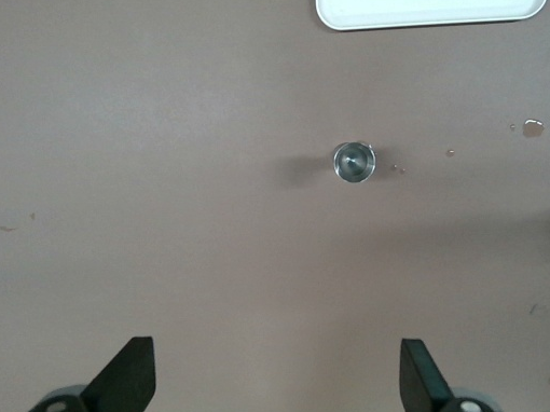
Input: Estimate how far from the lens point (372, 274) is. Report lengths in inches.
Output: It's about 24 in away.
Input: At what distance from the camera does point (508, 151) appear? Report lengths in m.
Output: Around 0.57 m.
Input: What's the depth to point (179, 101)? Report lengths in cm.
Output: Depth: 60 cm.
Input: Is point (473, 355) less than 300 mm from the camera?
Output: No.
